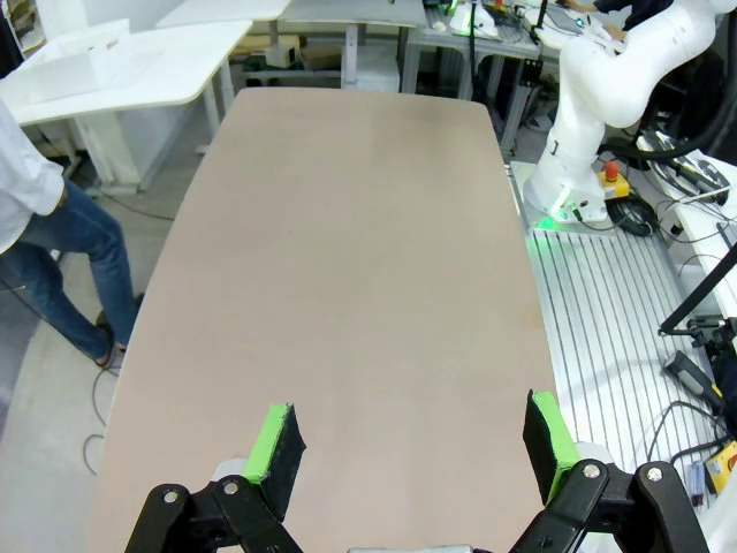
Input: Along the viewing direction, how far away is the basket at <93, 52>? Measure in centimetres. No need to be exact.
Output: 93 centimetres
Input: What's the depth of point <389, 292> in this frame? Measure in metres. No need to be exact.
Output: 0.61 metres
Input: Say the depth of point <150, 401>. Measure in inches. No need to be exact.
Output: 19 inches
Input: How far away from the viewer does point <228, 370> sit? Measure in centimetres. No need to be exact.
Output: 52 centimetres
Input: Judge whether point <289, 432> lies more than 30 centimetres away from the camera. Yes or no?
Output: No
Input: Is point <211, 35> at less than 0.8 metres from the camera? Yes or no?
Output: No
